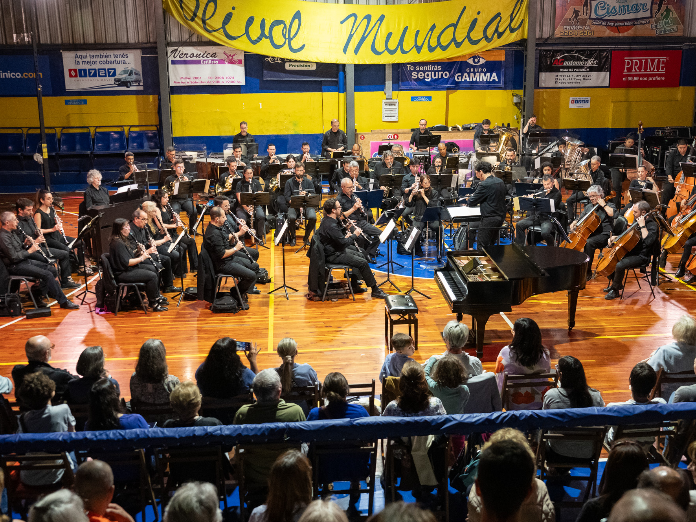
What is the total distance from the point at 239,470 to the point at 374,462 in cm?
78

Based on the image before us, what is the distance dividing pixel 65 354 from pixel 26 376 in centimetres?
430

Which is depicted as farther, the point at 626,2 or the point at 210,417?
the point at 626,2

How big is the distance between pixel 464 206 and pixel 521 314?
1.66 m

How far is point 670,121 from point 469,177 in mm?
9730

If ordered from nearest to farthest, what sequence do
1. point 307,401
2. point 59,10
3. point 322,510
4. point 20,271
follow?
point 322,510, point 307,401, point 20,271, point 59,10

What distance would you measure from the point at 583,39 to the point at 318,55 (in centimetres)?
745

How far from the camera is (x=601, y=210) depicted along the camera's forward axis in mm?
11775

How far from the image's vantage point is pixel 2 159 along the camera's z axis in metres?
22.3

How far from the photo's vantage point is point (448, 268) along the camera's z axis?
964 cm

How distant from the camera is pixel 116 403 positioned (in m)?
5.03

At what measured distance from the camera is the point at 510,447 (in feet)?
9.11

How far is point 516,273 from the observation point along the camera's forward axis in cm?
901

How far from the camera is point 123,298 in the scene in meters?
11.4

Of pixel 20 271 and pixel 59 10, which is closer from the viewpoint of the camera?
pixel 20 271

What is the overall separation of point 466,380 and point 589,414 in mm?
1913

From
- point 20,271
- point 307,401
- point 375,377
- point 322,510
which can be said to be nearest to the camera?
point 322,510

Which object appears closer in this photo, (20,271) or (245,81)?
(20,271)

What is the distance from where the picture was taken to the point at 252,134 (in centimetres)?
2278

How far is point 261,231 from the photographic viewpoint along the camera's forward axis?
15165 mm

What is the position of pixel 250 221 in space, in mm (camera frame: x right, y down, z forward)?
(-1595, -632, 13543)

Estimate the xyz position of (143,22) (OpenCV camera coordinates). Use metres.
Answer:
(-5.35, -6.21, 21.99)

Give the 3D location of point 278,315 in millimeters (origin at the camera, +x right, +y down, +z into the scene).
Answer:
(-924, 733, 10968)
